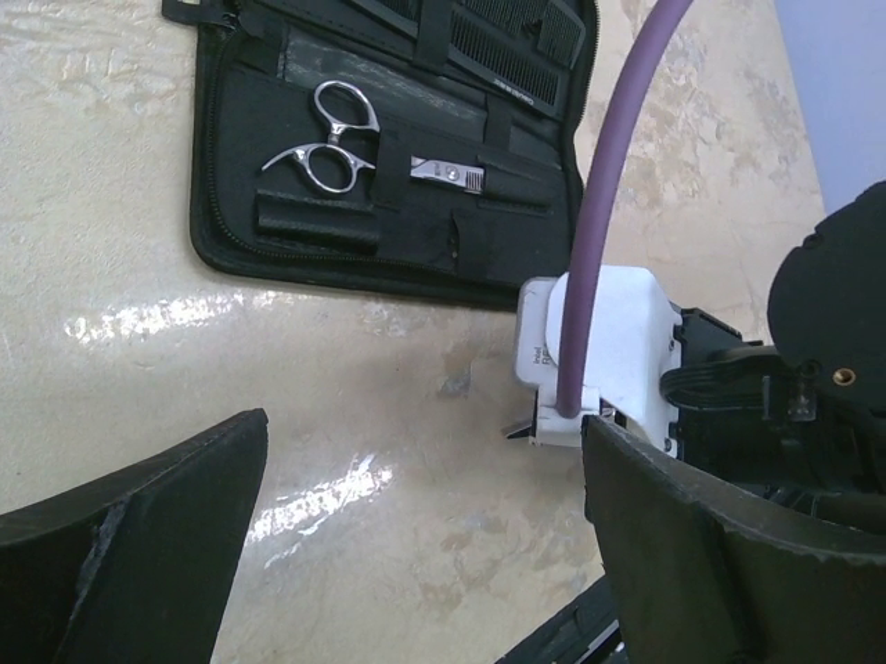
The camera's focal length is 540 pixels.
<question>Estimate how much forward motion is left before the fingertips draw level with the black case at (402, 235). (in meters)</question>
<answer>Close to 0.126 m.</answer>
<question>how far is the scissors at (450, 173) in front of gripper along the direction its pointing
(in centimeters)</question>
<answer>The scissors at (450, 173) is 16.5 cm ahead.</answer>
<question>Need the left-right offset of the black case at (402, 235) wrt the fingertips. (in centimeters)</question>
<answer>Approximately 1.5 cm to the left.</answer>
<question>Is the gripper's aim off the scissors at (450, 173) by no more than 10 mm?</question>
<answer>no</answer>
